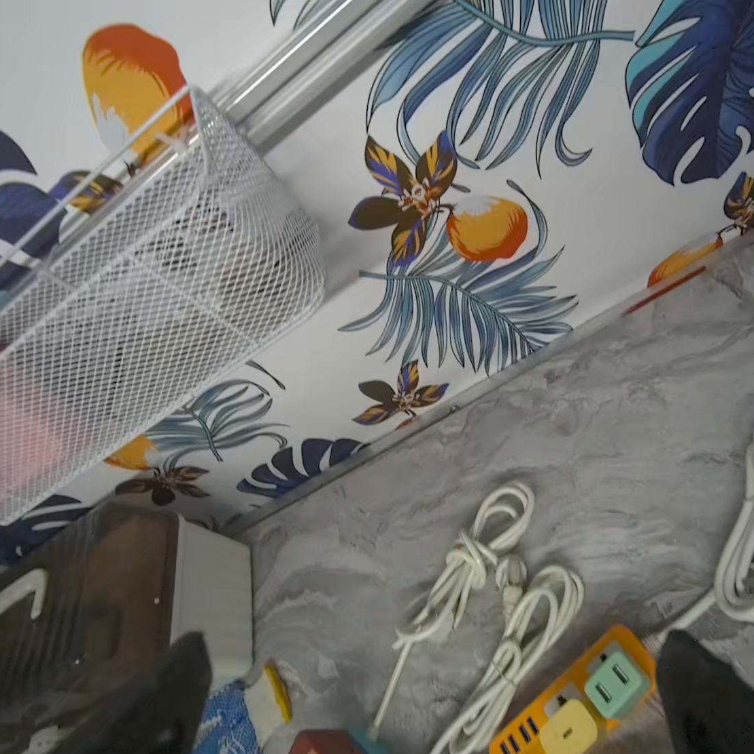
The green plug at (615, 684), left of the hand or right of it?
Right, that's it.
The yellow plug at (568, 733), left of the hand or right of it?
Right, that's it.
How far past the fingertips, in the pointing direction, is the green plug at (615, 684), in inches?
The green plug at (615, 684) is 6.8 in ahead.
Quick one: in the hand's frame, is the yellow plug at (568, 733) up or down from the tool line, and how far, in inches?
It's 11.8 in down in the gripper's frame.
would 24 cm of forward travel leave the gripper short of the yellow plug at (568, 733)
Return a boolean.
false
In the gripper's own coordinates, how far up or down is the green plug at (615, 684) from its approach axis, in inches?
Move 10.5 in down.
